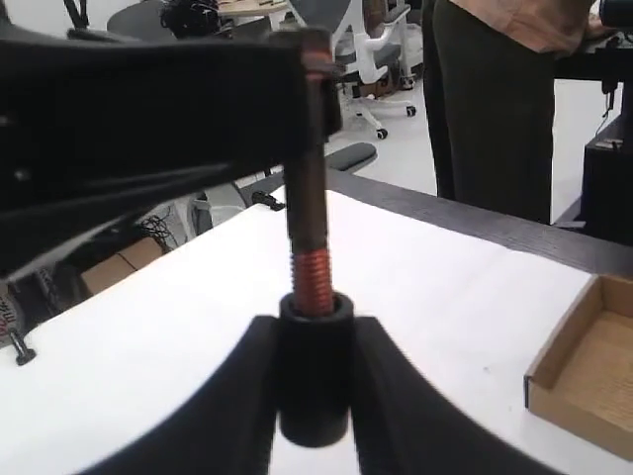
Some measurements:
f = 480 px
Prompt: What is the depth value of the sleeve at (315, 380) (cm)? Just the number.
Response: 10.5

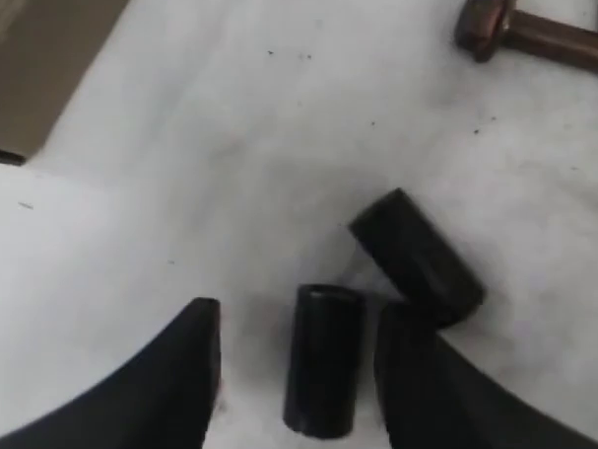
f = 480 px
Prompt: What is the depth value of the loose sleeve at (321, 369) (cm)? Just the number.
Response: 11.8

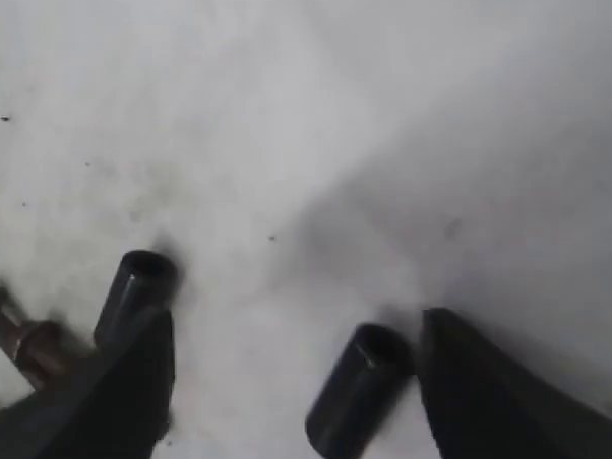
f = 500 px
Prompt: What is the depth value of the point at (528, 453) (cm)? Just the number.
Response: 7.2

